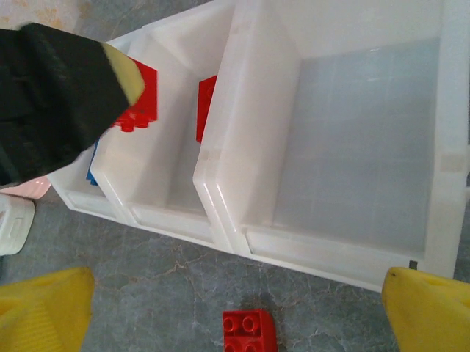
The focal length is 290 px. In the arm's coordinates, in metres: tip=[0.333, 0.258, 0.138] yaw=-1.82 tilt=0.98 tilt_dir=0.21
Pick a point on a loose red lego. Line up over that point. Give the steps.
Loose red lego: at (250, 331)
Going straight down, the gripper lands at: (341, 284)
Offset right in the image ≈ -0.059 m
Offset up in the image ≈ -0.029 m
Image right, in the arm's axes = (cos(yaw), sin(yaw)) = (cos(-1.82), sin(-1.82)) = (-0.247, -0.969)
Image up, in the arm's axes = (-sin(yaw), cos(yaw)) = (0.969, -0.247)
Move = offset right × image right + offset up × image up = -0.059 × (-0.247, -0.969) + (-0.029) × (0.969, -0.247) = (-0.014, 0.064) m
Goal = tip + move = (0.333, 0.258) + (-0.014, 0.064) = (0.319, 0.322) m
Length of the move = √((-0.014)² + 0.064²) = 0.066 m
Already lined up (within 0.02 m)? 0.066 ≥ 0.02, so no
